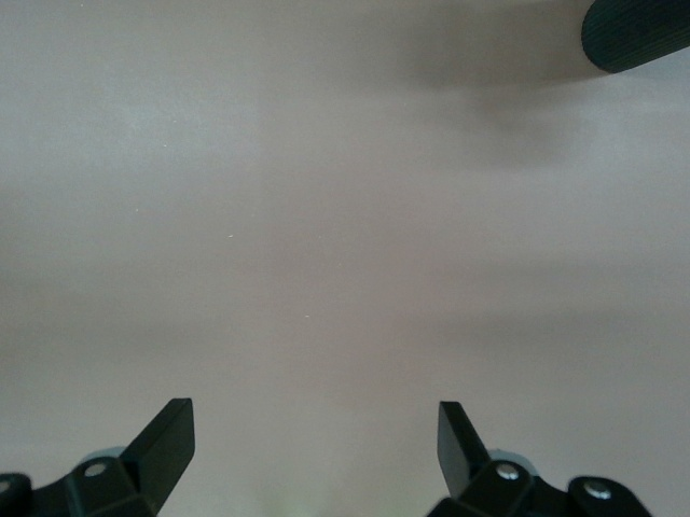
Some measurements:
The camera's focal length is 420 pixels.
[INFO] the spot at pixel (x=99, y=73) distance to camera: 52.5 cm
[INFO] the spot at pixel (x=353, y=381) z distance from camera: 60.4 cm
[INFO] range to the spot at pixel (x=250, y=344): 59.5 cm
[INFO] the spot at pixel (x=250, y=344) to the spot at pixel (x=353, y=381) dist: 15.7 cm
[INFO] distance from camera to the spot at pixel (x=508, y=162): 53.9 cm
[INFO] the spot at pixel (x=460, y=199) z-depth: 54.9 cm
